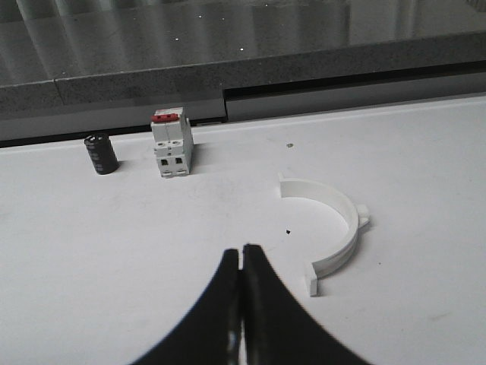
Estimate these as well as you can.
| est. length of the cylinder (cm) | 5.2 |
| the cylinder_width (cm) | 2.8 |
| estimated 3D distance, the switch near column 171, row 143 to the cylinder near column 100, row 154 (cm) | 9.8 |
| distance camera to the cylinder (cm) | 47.1 |
